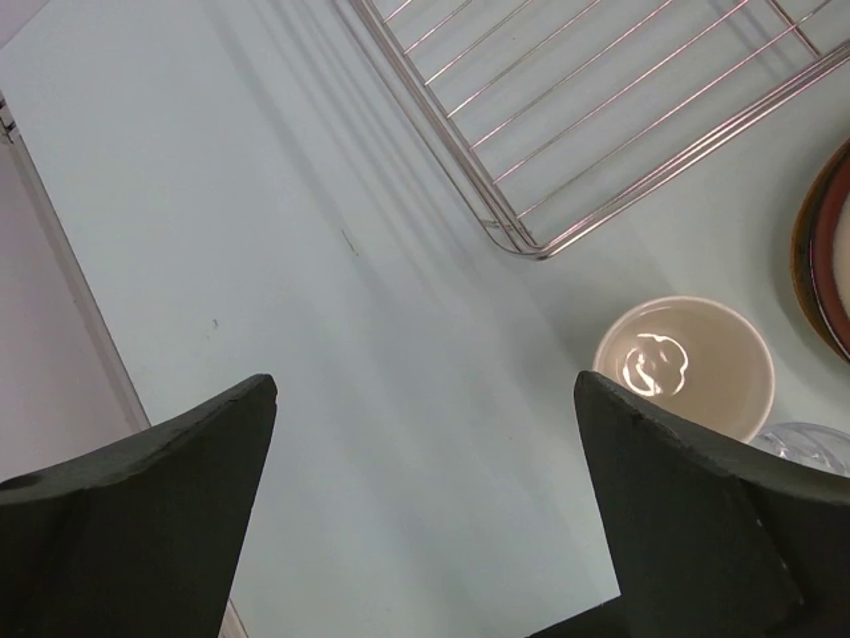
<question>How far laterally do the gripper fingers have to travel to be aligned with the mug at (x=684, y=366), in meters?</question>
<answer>right 0.163</answer>
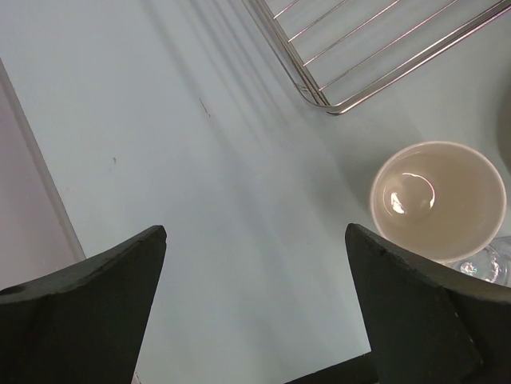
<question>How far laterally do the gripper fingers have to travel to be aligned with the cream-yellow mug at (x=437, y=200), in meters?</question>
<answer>right 0.161</answer>
